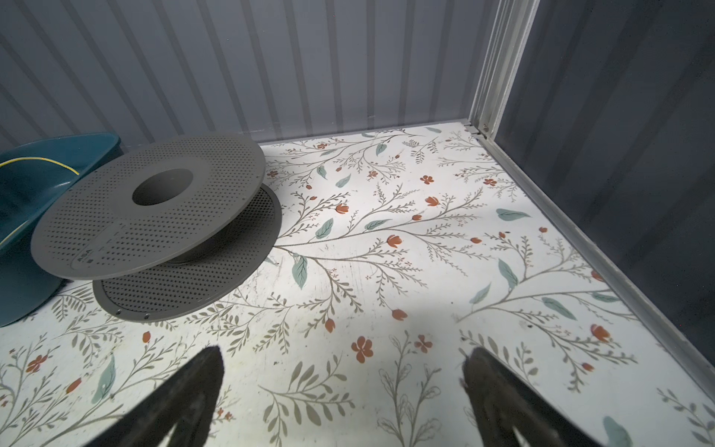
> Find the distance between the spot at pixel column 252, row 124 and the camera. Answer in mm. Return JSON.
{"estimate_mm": 446}
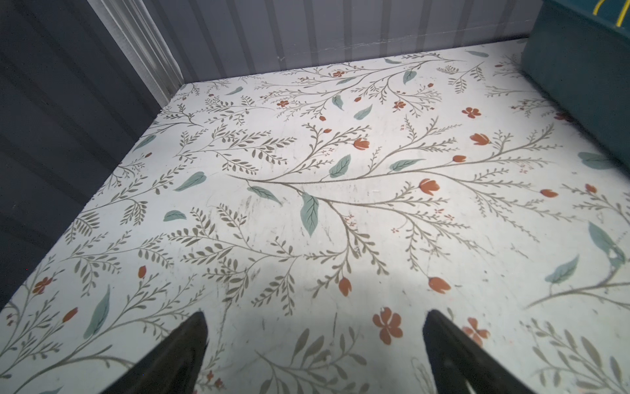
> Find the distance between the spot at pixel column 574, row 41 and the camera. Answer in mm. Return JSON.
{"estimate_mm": 185}
